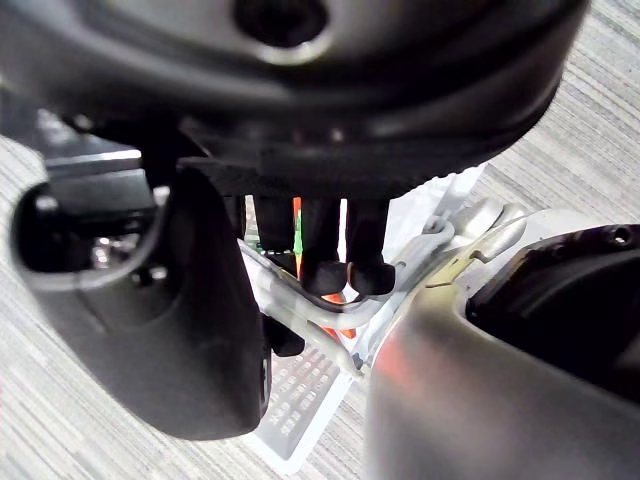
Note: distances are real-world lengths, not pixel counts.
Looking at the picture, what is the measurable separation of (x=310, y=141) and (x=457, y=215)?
0.538 ft

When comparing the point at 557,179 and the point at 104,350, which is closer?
the point at 104,350

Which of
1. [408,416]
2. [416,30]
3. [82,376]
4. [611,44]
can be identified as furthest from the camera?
[82,376]

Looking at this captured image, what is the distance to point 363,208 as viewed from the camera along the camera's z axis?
0.11 meters

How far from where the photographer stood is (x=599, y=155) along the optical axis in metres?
0.51

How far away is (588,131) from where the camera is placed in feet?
1.66

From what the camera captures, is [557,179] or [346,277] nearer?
[346,277]

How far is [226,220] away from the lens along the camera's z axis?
0.198 ft

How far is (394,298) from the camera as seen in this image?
6.55 inches

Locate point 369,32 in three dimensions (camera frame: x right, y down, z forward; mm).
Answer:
(5, -27, 38)

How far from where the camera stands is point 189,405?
6.2 cm

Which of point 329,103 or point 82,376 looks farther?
point 82,376

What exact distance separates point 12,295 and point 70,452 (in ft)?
1.26

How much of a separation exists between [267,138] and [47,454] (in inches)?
40.98

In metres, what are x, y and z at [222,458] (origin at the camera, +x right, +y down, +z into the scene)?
(-0.204, 0.423, 0.597)

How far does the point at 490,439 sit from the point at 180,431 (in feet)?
0.26

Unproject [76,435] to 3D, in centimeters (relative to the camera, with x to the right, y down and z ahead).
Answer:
(-56.0, 43.0, 66.7)

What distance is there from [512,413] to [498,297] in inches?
2.36

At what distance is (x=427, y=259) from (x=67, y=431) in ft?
3.00

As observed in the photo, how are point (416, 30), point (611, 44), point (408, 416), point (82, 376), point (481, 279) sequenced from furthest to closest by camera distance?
point (82, 376), point (611, 44), point (481, 279), point (408, 416), point (416, 30)

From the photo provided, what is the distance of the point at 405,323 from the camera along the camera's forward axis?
135 millimetres

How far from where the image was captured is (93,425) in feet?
2.14

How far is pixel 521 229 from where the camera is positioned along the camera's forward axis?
16.1cm
